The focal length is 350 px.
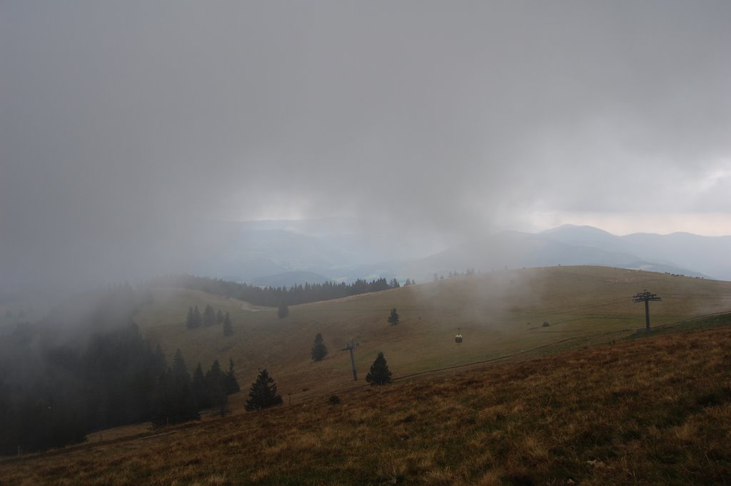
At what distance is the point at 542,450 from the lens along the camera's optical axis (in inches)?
396

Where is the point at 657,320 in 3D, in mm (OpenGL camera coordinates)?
(54056, -14257, -64438)

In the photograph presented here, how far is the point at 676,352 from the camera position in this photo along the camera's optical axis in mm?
21938

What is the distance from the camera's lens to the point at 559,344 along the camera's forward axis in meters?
54.5

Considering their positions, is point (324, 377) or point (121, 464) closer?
point (121, 464)

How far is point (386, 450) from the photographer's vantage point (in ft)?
44.0

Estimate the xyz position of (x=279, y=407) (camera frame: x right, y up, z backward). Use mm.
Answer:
(-9789, -18685, -39656)

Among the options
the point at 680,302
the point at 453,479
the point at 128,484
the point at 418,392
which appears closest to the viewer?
the point at 453,479

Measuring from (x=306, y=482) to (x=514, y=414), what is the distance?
917 cm

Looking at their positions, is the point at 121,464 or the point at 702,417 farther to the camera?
the point at 121,464

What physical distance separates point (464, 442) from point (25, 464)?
109 ft

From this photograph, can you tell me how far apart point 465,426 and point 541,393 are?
570cm

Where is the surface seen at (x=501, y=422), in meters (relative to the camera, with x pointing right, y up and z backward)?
(5.58, -7.38, -14.30)

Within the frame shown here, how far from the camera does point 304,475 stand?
40.0 ft

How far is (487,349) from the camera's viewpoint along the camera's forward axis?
6750 centimetres

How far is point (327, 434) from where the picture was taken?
1761cm

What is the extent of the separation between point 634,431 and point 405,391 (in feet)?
69.2

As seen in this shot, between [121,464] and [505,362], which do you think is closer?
[121,464]

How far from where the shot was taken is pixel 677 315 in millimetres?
67062

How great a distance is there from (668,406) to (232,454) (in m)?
18.2

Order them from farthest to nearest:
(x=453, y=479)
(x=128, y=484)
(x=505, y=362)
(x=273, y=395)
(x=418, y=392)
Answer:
(x=273, y=395)
(x=505, y=362)
(x=418, y=392)
(x=128, y=484)
(x=453, y=479)

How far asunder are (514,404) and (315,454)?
9.63 m

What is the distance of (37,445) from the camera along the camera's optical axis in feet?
246
